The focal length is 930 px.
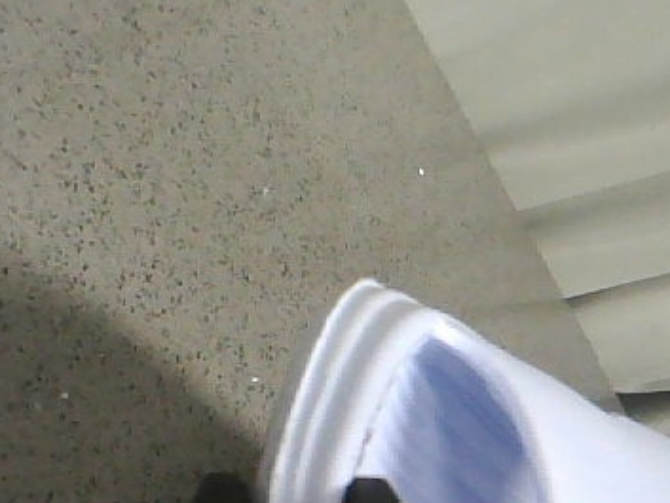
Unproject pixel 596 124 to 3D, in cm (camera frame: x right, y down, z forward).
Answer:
(18.3, -8.9, 66.7)

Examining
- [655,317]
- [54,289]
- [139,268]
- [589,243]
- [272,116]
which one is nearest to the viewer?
[54,289]

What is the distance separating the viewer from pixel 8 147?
0.846 ft

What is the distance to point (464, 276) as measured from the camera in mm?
593

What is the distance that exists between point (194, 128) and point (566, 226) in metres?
0.48

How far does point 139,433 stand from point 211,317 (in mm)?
59

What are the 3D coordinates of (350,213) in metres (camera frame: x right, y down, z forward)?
(0.007, -0.018, 0.456)

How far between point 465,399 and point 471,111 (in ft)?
1.75

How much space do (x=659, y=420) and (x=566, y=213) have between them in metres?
0.36

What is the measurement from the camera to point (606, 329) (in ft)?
2.86

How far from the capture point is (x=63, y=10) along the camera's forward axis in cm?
29.2

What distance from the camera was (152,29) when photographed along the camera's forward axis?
1.094ft

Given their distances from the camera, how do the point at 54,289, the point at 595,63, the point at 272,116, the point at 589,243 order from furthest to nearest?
the point at 589,243 → the point at 595,63 → the point at 272,116 → the point at 54,289

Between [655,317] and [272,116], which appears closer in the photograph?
[272,116]

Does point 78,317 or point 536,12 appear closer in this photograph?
point 78,317

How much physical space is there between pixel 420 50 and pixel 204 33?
26.3cm

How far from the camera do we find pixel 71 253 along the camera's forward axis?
0.892ft

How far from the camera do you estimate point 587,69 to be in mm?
638

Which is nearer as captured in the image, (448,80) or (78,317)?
(78,317)

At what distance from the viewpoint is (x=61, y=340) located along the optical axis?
0.26m

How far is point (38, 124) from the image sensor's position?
27.1 cm

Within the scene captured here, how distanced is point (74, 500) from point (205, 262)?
10.7 centimetres

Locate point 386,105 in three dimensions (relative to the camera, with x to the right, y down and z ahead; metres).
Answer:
(0.029, -0.082, 0.528)
